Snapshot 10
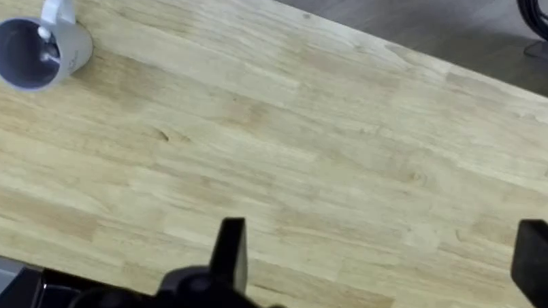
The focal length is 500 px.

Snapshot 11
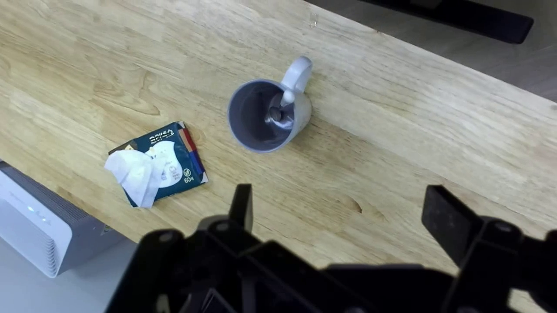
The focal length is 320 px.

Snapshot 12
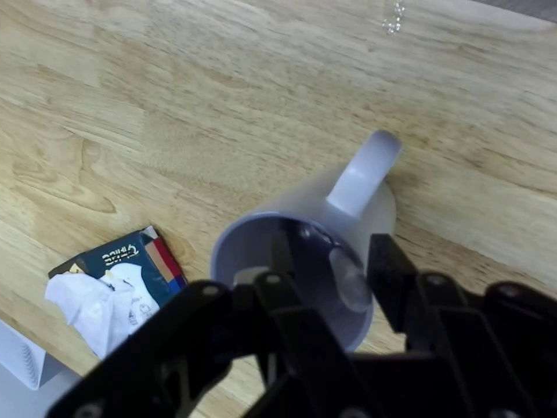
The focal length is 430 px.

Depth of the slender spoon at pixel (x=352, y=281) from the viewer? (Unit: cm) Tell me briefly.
Roughly 18.4 centimeters from the viewpoint.
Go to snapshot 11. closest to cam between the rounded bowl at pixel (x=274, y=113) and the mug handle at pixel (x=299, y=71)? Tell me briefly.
Closer: the mug handle
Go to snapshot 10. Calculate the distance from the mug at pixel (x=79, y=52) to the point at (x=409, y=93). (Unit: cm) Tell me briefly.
roughly 45.1 centimeters
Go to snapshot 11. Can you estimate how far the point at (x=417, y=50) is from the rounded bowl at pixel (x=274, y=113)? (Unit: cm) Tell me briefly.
Looks like 20.8 centimeters.
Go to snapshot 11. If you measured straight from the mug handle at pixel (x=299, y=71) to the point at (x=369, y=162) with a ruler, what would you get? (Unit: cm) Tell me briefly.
approx 17.8 centimeters
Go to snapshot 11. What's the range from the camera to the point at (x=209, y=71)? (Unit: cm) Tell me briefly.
Looks like 51.0 centimeters.
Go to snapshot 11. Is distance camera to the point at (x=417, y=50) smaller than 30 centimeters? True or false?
false
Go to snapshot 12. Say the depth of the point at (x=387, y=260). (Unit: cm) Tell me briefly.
Close to 15.5 centimeters.
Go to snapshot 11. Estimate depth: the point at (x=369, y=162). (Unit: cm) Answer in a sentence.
The camera is 46.3 centimeters from the point at (x=369, y=162).
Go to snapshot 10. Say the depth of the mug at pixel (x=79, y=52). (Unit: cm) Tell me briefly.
Maybe 65.6 centimeters.
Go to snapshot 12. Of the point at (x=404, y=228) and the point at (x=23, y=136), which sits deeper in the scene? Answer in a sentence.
The farther one is the point at (x=23, y=136).
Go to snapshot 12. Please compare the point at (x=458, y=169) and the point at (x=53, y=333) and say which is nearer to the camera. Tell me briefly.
The point at (x=458, y=169), it seems.
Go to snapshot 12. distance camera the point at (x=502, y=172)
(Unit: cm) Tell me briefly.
27.1 centimeters.
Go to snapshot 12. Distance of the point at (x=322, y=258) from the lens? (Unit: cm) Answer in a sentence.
I'd say 30.8 centimeters.
